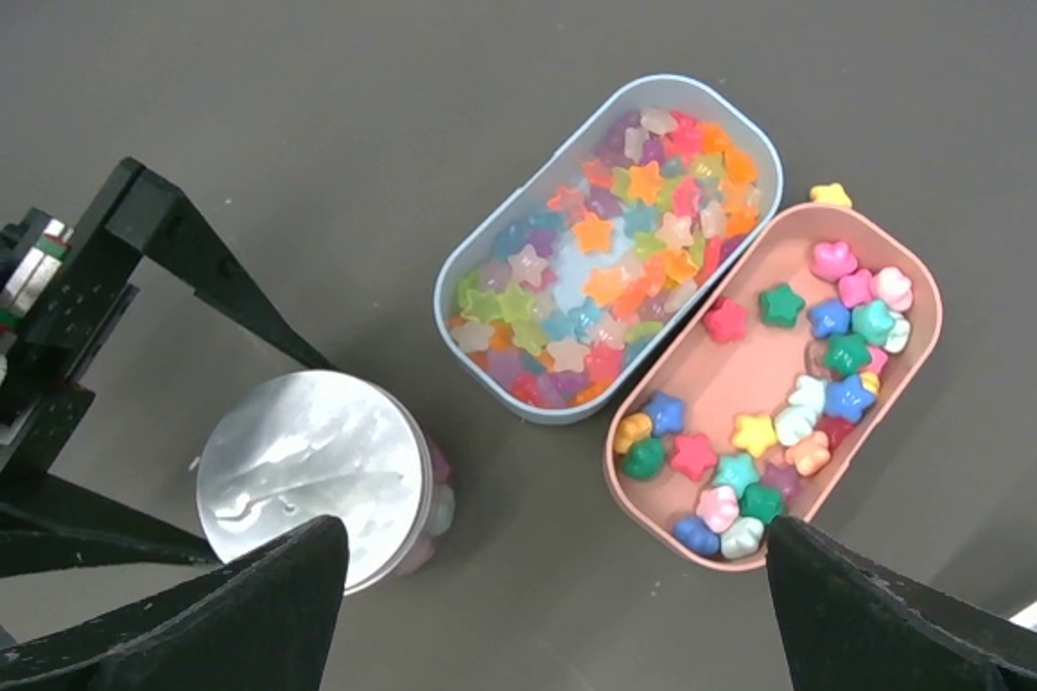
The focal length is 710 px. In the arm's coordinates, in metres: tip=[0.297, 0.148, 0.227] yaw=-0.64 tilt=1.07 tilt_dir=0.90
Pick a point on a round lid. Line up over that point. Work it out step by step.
Round lid: at (316, 444)
Where the gripper would land: (536, 556)
Error right in the picture ≈ -0.084 m
Error up in the picture ≈ 0.038 m
Picture right, in the arm's axes = (cos(yaw), sin(yaw)) = (cos(-0.64), sin(-0.64)) = (0.802, -0.597)
Picture up, in the arm's axes = (-sin(yaw), cos(yaw)) = (0.597, 0.802)
Move = error right × picture right + error up × picture up = -0.084 × (0.802, -0.597) + 0.038 × (0.597, 0.802) = (-0.045, 0.081) m
Target = tip + move = (0.297, 0.148) + (-0.045, 0.081) = (0.252, 0.229) m
Length of the move = √((-0.045)² + 0.081²) = 0.093 m
Lined up to begin with (within 0.02 m)? 0.093 ≥ 0.02, so no
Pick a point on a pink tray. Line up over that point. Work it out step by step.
Pink tray: at (723, 381)
Where the gripper would land: (536, 556)
Error right in the picture ≈ 0.097 m
Error up in the picture ≈ 0.092 m
Picture right, in the arm's axes = (cos(yaw), sin(yaw)) = (cos(-0.64), sin(-0.64)) = (0.802, -0.597)
Picture up, in the arm's axes = (-sin(yaw), cos(yaw)) = (0.597, 0.802)
Move = error right × picture right + error up × picture up = 0.097 × (0.802, -0.597) + 0.092 × (0.597, 0.802) = (0.133, 0.016) m
Target = tip + move = (0.297, 0.148) + (0.133, 0.016) = (0.430, 0.164) m
Length of the move = √(0.133² + 0.016²) = 0.134 m
Lined up to begin with (within 0.02 m)? 0.134 ≥ 0.02, so no
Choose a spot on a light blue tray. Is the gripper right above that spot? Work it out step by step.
Light blue tray: at (659, 90)
Where the gripper would land: (536, 556)
Error right in the picture ≈ 0.059 m
Error up in the picture ≈ 0.239 m
Picture right, in the arm's axes = (cos(yaw), sin(yaw)) = (cos(-0.64), sin(-0.64)) = (0.802, -0.597)
Picture up, in the arm's axes = (-sin(yaw), cos(yaw)) = (0.597, 0.802)
Move = error right × picture right + error up × picture up = 0.059 × (0.802, -0.597) + 0.239 × (0.597, 0.802) = (0.190, 0.156) m
Target = tip + move = (0.297, 0.148) + (0.190, 0.156) = (0.487, 0.304) m
Length of the move = √(0.190² + 0.156²) = 0.246 m
Lined up (within 0.02 m)? 0.246 ≥ 0.02, so no
